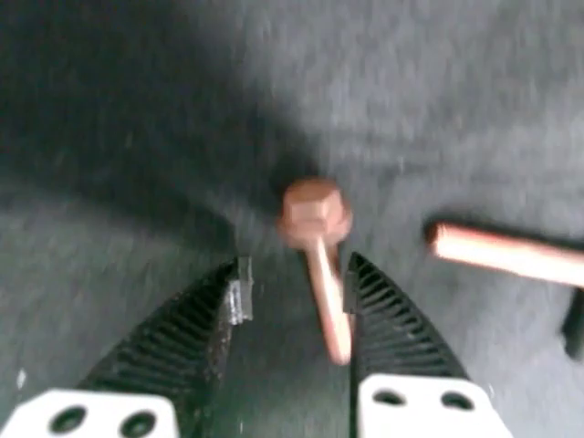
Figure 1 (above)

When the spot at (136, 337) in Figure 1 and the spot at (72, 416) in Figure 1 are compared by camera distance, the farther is the spot at (136, 337) in Figure 1.
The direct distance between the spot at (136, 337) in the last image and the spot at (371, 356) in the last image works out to 5 cm.
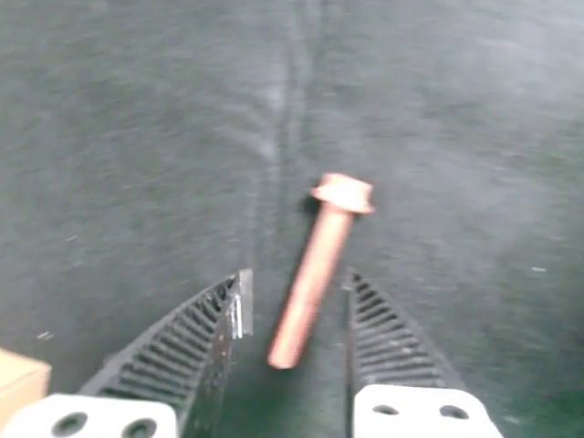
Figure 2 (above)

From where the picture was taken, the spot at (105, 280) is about 17 cm away.
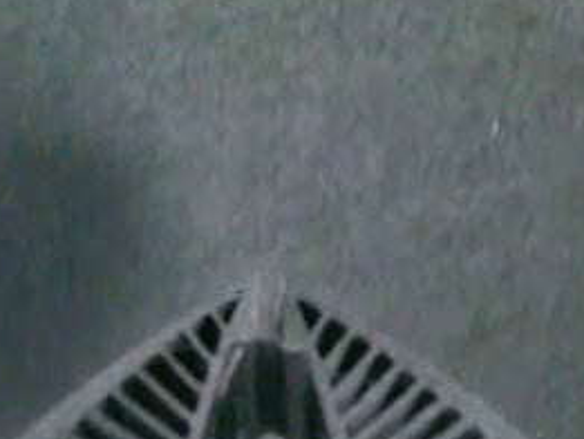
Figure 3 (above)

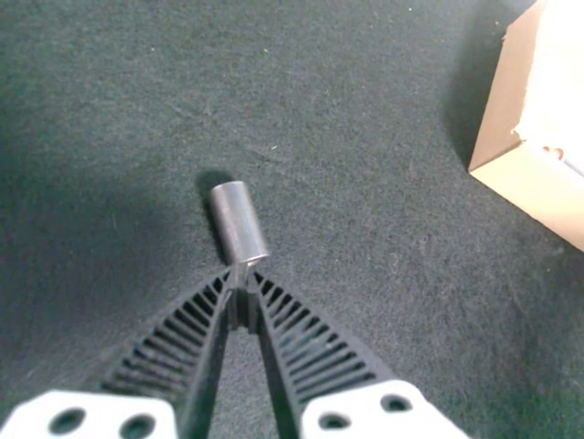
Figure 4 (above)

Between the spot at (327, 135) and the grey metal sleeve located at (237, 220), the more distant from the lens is the spot at (327, 135).
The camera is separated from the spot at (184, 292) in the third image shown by 15 cm.
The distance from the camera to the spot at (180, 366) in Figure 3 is 11 cm.
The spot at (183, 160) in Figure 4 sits 17 cm from the camera.
